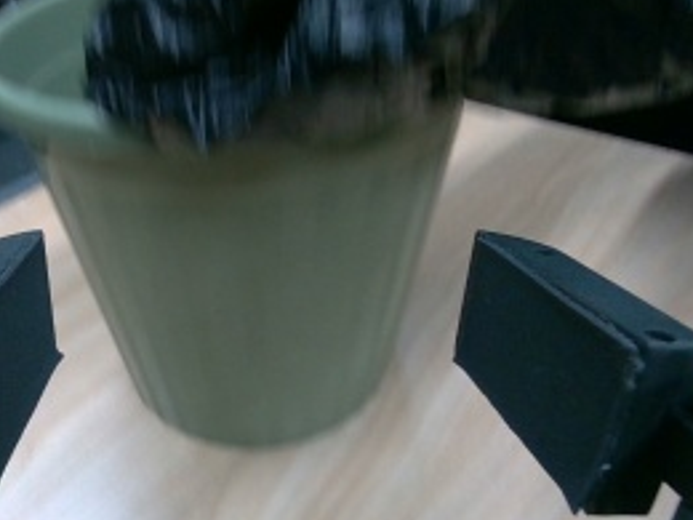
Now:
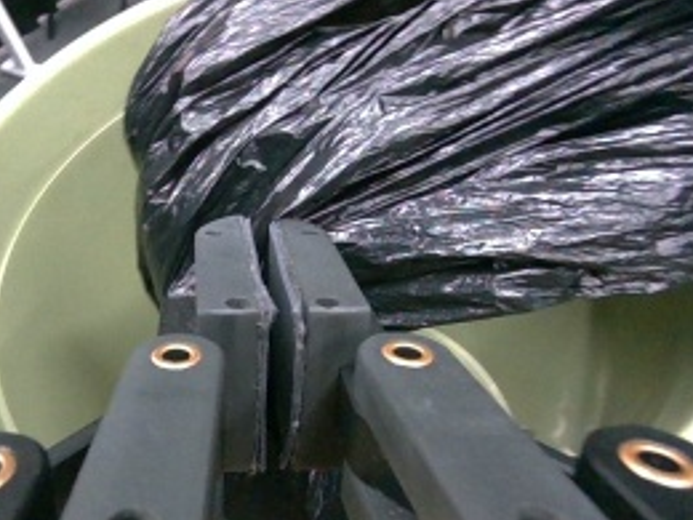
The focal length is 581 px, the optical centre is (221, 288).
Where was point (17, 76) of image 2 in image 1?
hidden
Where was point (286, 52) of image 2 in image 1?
out of view
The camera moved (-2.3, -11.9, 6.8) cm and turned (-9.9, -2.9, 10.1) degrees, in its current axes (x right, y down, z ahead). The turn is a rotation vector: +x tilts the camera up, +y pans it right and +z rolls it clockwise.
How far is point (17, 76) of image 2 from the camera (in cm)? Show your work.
In image 1: hidden, so can't triangulate
Depth ≈ 199.8 cm
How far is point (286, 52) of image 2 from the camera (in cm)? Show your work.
In image 1: out of view, so can't triangulate
Depth ≈ 15.3 cm
